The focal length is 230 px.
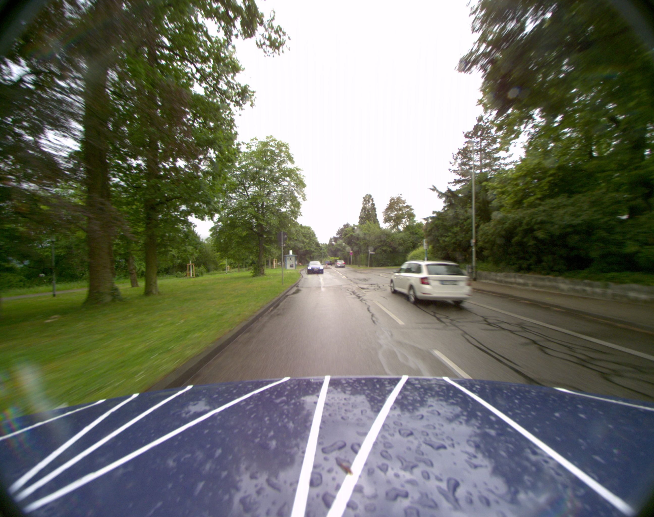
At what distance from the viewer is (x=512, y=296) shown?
9758 millimetres

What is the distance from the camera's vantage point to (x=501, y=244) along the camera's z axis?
1151 centimetres

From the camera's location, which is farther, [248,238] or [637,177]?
[248,238]

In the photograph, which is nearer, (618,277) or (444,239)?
(618,277)

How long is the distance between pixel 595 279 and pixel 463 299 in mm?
6938

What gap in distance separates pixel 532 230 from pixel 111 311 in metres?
16.2

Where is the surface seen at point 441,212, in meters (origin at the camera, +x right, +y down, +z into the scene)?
(9.56, -4.11, 19.33)

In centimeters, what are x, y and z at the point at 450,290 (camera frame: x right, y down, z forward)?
(300, 72, 566)

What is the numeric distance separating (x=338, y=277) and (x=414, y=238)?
23.5 meters

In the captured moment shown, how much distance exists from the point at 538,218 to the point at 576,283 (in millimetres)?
2843

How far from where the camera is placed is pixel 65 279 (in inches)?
899

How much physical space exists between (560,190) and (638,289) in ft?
23.1

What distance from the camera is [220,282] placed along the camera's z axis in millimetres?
18476

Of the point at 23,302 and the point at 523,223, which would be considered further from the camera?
the point at 23,302

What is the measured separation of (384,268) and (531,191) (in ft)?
81.4

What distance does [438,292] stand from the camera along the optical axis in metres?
5.86

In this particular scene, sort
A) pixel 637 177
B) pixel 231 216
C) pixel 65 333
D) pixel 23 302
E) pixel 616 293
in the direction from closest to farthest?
1. pixel 65 333
2. pixel 616 293
3. pixel 637 177
4. pixel 23 302
5. pixel 231 216

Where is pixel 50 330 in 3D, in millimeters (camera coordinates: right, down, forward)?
(-7039, 1753, 5823)

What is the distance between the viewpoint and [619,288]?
24.0 feet

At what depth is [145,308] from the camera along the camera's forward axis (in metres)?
7.73

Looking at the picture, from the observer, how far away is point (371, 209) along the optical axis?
56482 millimetres

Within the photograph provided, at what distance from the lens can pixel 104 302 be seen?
791 cm

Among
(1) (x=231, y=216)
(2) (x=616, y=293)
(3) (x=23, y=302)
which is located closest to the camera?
(2) (x=616, y=293)
